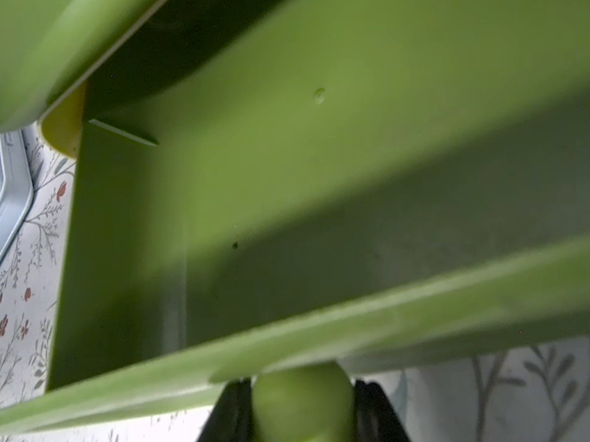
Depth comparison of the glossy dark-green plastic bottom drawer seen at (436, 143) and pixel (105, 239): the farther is pixel (105, 239).
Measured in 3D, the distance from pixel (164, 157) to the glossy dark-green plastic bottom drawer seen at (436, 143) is 11.9 cm.
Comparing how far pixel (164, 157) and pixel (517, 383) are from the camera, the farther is pixel (164, 157).
